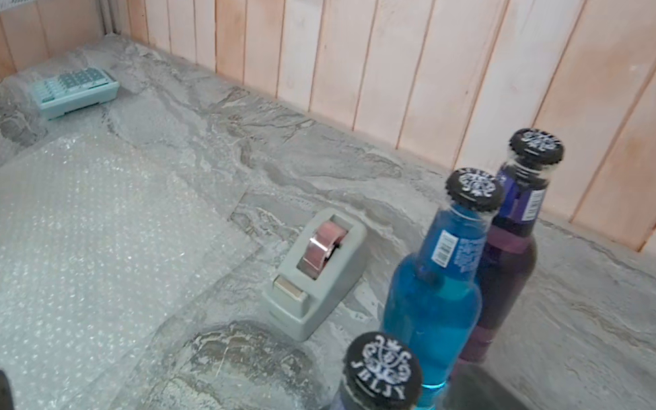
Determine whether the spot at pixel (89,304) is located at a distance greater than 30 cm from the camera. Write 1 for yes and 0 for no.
1
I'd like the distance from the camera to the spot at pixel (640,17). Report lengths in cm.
~46.1 cm
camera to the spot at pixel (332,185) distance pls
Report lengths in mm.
~579 mm
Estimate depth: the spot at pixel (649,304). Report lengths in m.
~0.504 m
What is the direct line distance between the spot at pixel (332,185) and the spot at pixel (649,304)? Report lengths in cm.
~31.6 cm
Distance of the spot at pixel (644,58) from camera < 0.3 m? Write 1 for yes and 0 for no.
0
